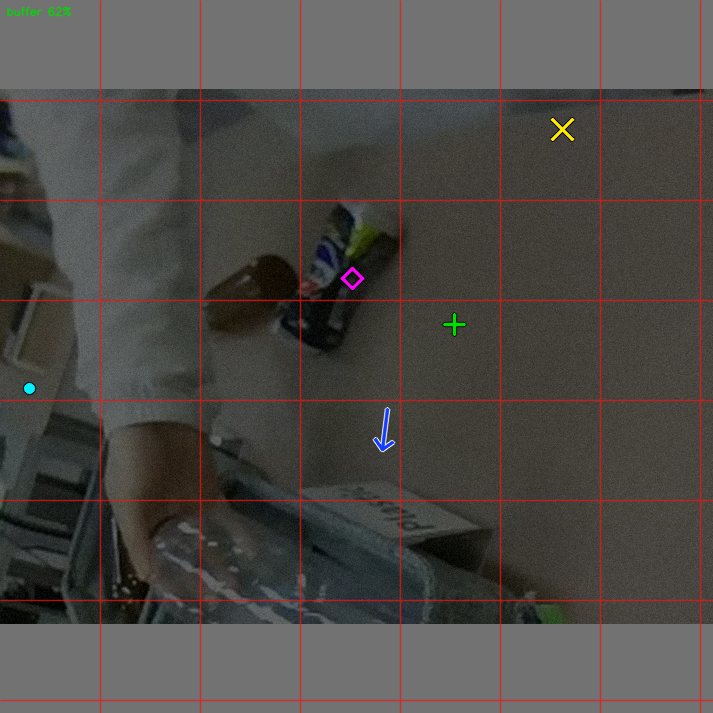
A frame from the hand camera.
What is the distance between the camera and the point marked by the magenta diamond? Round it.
26 inches
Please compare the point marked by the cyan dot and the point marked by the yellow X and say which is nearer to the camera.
The point marked by the yellow X
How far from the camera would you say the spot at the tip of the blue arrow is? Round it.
23 inches
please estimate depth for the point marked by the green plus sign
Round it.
22 inches
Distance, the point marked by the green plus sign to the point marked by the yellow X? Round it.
6 inches
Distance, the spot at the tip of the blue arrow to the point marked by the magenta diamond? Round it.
6 inches
